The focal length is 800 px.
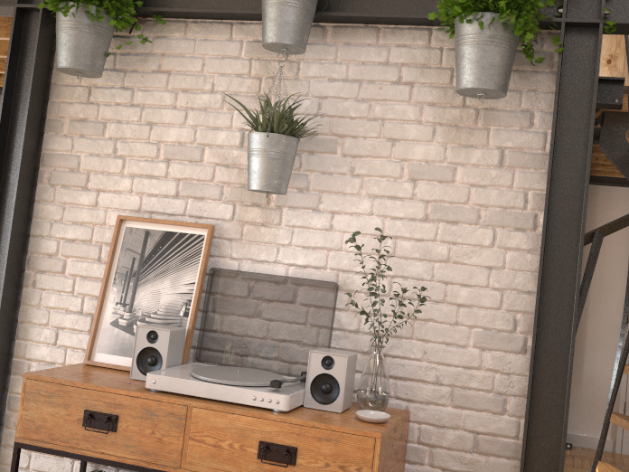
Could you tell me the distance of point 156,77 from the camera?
325 centimetres

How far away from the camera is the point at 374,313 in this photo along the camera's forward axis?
2757mm

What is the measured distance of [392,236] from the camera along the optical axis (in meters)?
2.91

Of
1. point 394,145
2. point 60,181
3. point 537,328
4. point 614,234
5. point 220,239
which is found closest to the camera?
point 537,328

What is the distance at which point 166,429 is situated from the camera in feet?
8.67

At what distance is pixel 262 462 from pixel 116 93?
1.64m

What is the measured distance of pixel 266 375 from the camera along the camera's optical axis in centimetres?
283

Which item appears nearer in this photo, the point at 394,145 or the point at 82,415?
the point at 82,415

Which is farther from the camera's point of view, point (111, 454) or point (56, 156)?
point (56, 156)

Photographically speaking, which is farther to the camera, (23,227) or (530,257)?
(23,227)

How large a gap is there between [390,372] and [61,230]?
148 centimetres

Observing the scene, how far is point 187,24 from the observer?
127 inches

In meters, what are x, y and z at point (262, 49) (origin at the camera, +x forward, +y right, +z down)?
(3.11, -0.20, -0.73)

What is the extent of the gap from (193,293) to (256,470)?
2.55 feet

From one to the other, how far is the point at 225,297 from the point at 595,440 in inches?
202

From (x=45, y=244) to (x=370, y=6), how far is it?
164cm

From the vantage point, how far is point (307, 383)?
2694mm

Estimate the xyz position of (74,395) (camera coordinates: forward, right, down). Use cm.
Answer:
(276, -80, 53)

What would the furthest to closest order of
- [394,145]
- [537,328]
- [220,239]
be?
[220,239] > [394,145] > [537,328]

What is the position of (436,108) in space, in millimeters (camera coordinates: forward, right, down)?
(2876, 442, -465)

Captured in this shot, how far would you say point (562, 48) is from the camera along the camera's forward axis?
8.70 ft

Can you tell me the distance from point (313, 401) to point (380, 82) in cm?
118

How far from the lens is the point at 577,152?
2.67m
